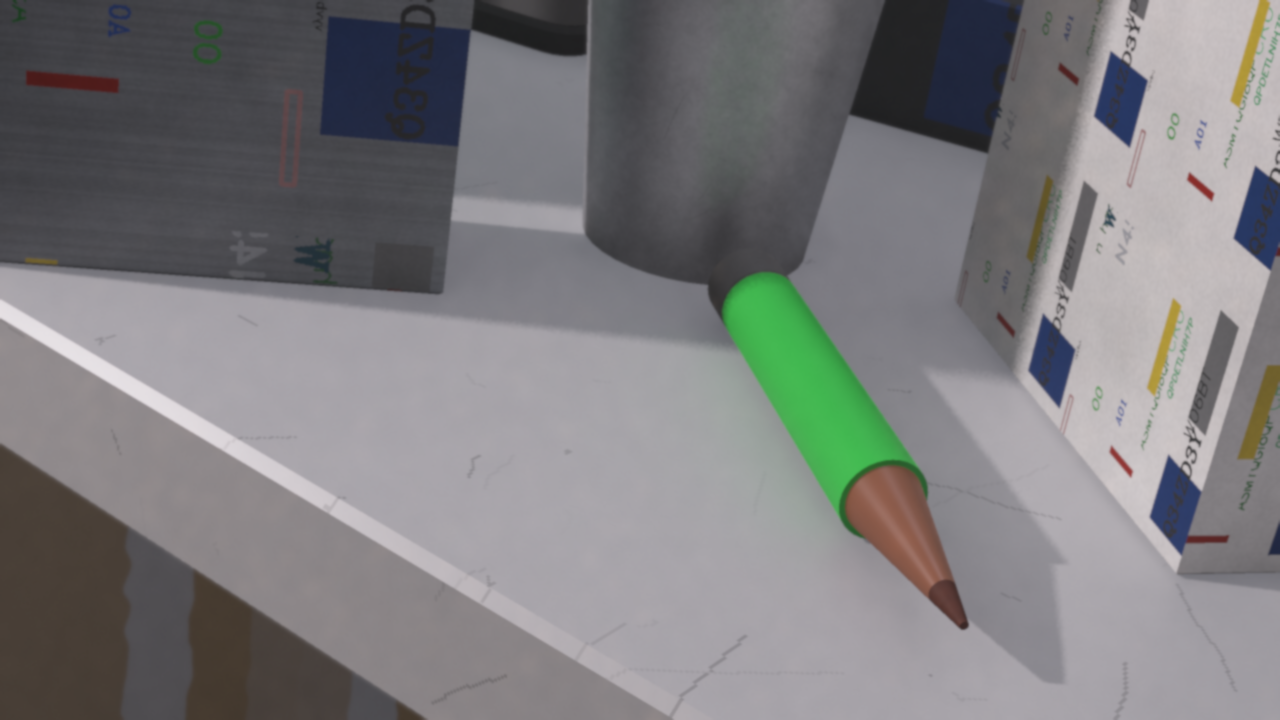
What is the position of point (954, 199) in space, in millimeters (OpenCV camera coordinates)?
(74, -38, 469)

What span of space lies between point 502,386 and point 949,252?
0.419 ft

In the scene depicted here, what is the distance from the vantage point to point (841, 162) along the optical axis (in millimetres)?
480

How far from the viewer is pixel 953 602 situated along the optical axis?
0.975 feet

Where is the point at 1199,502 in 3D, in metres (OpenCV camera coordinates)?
(0.090, 0.023, 0.324)

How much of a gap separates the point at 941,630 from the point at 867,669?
0.059 feet

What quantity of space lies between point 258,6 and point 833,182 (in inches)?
6.35

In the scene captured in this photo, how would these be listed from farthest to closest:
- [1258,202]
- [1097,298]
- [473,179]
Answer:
1. [473,179]
2. [1097,298]
3. [1258,202]

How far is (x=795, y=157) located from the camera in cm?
39.6

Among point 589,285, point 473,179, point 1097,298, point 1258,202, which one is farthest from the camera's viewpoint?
point 473,179

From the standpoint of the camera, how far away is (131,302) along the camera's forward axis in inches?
14.36

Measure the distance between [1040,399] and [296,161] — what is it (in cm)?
14.6

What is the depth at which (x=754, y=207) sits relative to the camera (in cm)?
39.9

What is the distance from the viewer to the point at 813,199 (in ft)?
1.342

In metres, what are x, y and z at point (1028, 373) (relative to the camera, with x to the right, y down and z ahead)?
(0.074, 0.003, 0.382)

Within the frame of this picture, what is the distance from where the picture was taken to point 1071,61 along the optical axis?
0.367m

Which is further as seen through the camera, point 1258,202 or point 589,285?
point 589,285

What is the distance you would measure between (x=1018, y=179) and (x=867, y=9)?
0.044 m

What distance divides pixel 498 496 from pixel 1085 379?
111mm

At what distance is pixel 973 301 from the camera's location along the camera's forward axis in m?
0.406

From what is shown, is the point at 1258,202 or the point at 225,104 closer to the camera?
the point at 1258,202

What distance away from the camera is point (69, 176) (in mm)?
364
